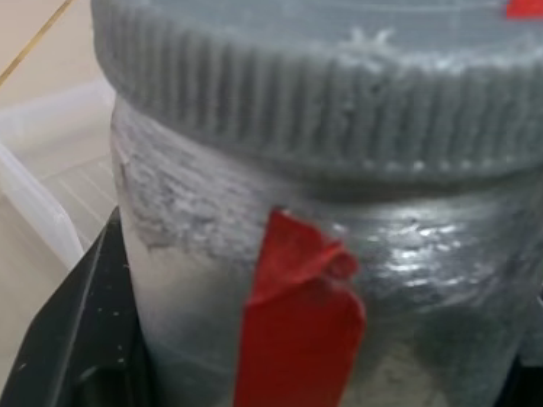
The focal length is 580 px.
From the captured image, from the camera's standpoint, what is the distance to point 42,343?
61mm

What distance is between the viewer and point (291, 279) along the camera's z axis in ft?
0.186

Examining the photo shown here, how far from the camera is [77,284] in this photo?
2.72 inches

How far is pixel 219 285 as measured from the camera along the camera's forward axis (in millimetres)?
57

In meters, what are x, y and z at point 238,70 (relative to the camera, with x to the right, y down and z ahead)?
(-0.003, -0.012, 0.049)

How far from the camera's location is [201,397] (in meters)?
0.061

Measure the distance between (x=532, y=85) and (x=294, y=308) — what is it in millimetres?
30

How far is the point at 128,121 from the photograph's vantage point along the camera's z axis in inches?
2.24

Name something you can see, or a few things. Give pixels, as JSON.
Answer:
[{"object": "ribbed grey lid", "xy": [346, 37]}, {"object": "clear plastic box", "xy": [32, 160]}, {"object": "silver-grey jar", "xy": [404, 284]}]

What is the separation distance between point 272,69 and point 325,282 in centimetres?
2.2

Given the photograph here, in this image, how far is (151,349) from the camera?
6.2 cm

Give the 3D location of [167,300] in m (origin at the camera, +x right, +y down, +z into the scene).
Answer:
(-0.011, 0.010, 0.058)

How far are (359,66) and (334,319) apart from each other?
0.025 metres

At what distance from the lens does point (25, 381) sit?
0.188 feet
